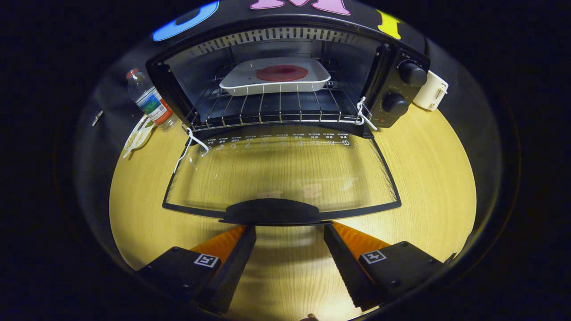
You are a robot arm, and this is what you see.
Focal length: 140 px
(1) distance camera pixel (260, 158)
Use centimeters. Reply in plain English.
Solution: 19 centimeters from the camera.
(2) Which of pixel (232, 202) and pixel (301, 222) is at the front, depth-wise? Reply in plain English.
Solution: I'd say pixel (301, 222).
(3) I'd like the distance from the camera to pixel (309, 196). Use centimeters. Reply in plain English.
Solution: Maybe 17 centimeters.
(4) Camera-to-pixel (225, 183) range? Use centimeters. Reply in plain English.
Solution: Close to 18 centimeters.
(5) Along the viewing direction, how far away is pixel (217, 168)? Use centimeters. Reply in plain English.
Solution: 18 centimeters from the camera.
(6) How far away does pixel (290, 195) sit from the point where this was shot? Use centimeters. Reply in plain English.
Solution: 17 centimeters or so.
